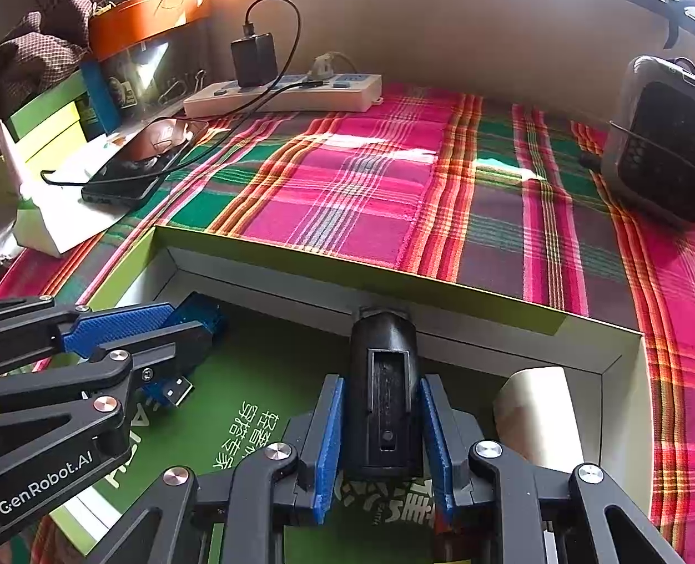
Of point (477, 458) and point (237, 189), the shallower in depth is point (477, 458).
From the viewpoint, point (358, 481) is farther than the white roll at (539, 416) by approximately 2.3 cm.
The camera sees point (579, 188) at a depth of 22.7 cm.
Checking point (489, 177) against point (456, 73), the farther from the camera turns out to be point (456, 73).
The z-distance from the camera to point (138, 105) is 43.6 cm.
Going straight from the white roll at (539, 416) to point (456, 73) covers 44.0 cm.
